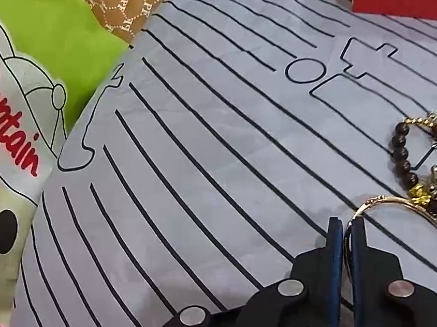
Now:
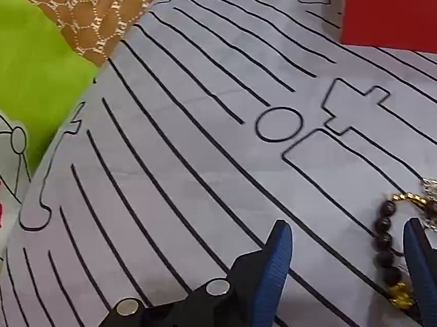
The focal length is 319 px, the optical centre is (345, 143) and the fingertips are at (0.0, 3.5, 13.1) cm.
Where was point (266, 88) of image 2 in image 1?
[292, 44]
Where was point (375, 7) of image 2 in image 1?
out of view
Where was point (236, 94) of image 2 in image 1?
[266, 49]
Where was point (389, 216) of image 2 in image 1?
[404, 135]
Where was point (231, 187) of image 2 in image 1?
[269, 117]
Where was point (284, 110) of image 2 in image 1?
[309, 61]
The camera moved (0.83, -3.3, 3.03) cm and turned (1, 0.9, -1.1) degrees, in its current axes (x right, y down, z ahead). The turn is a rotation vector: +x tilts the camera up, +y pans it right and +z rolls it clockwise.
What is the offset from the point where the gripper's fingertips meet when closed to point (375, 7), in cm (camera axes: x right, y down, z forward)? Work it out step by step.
Same point in image 1: out of view, so can't triangulate
Depth by eye ~ 19.6 cm
Right of the camera ~ 1.9 cm
Down from the camera ~ -9.0 cm
Offset = (right, down, depth) - fingertips = (1.9, -9.0, 19.6) - (0.0, 3.5, 13.1) = (1.9, -12.5, 6.5) cm
Is that point where the fingertips would close? no
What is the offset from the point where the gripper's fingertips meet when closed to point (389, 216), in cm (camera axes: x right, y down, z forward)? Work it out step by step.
Same point in image 1: (404, 135)
Lens distortion: small
Corrected for the turn = (404, 135) rotated by (-1, -0.9, 1.1) degrees = (399, 142)
Shift in y = 142 - 216 = -74 px
Pixels from centre = 142 - 143 = -1 px
Depth = (focal length * move down - pixels from centre * move ahead) / shift = (319 * (-3.3) - (-1) * 3.03) / (-74) = (-1052.7 - (-3.03)) / (-74) = -1049.67 / (-74) = 14.2 cm
Right of the camera ~ 2.0 cm
Down from the camera ~ 3.4 cm
Offset = (right, down, depth) - fingertips = (2.0, 3.4, 14.2) - (0.0, 3.5, 13.1) = (2.0, -0.1, 1.1) cm
Is that point where the fingertips would close? maybe
